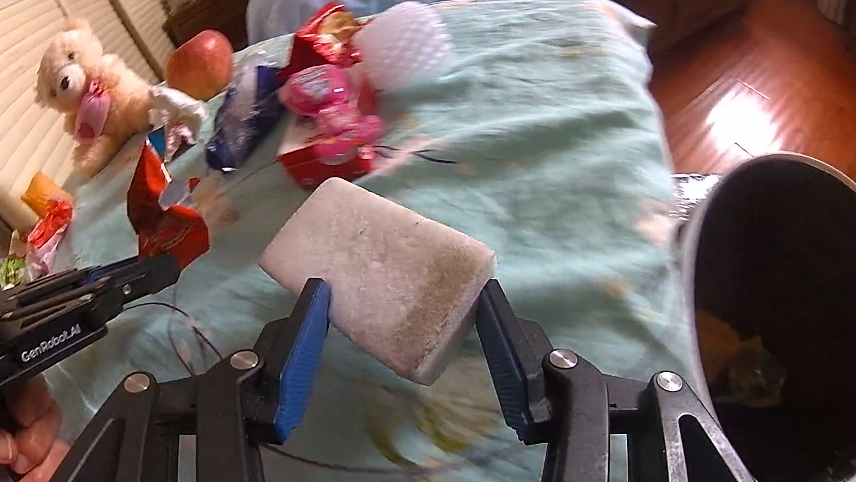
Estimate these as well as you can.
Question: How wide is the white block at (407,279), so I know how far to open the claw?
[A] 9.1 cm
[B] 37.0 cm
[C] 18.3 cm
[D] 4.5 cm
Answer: D

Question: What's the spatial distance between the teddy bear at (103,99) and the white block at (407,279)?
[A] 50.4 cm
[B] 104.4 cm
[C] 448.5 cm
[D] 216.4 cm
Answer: A

